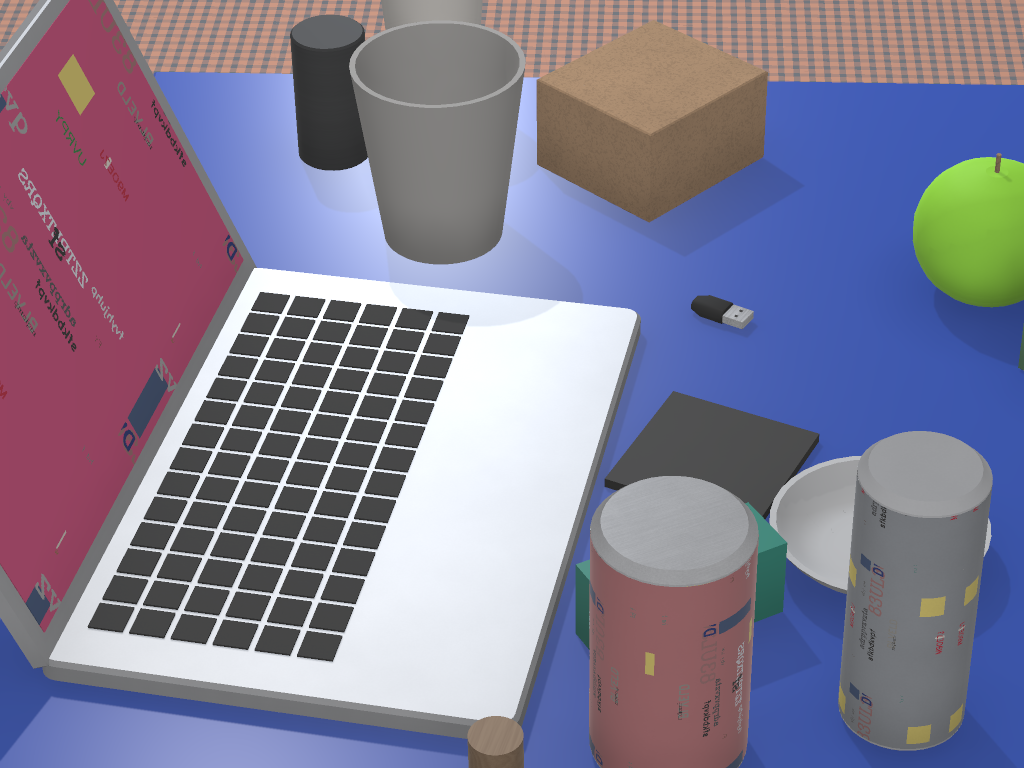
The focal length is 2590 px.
Input: I'm about to grab the box at <651, 119>. How wide is it?
Output: 0.13 metres
Input: Tell me the width of the cup at <439, 146> in the real world.
Output: 0.08 metres
Input: Tell me the distance from the viewpoint to the cup at <439, 146>.
Output: 1.33 metres
Input: What's the depth to the cylinder at <327, 92>?
Output: 1.43 metres
Input: How long is the cup at <439, 146> at its longest point?
Output: 0.13 metres
